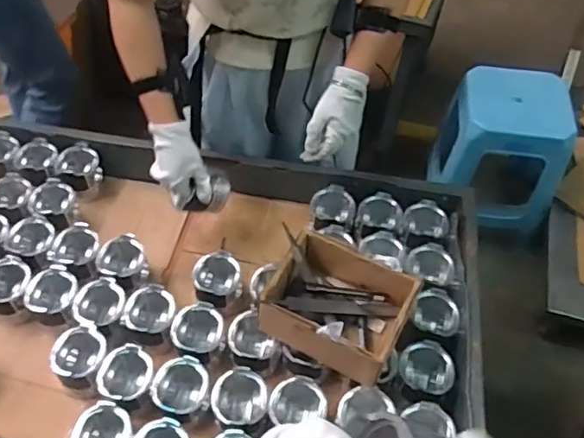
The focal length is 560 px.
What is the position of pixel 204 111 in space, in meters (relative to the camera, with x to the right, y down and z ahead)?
(-0.165, -0.203, 1.053)

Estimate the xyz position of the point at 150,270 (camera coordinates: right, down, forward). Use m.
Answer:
(-0.255, 0.094, 1.008)

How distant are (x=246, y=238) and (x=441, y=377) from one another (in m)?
0.445

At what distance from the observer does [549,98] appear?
158.3 centimetres

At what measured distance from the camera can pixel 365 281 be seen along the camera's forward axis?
90.3 cm

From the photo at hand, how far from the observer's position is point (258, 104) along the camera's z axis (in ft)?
3.359

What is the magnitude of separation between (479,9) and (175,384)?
1.955 m

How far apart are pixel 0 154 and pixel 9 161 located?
6.0cm

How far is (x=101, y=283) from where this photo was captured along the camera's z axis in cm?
90.8

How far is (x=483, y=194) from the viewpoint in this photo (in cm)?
194.5

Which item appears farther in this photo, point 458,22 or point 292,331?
point 458,22

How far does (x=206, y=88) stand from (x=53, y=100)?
2.015 ft

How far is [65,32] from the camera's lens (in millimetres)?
1740

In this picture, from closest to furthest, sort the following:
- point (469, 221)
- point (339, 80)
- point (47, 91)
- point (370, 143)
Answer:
point (339, 80)
point (469, 221)
point (47, 91)
point (370, 143)

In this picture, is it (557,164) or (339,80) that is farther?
(557,164)

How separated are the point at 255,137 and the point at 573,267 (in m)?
0.983

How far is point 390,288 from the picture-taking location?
34.88 inches

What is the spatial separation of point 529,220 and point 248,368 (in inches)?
43.30

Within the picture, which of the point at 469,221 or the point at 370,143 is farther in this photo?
the point at 370,143

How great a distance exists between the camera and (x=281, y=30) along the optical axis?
86.4cm

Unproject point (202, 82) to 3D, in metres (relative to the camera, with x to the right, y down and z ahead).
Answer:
(-0.162, -0.246, 1.012)

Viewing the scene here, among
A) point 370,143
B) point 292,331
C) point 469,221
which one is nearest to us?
point 292,331

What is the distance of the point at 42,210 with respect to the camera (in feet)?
3.343
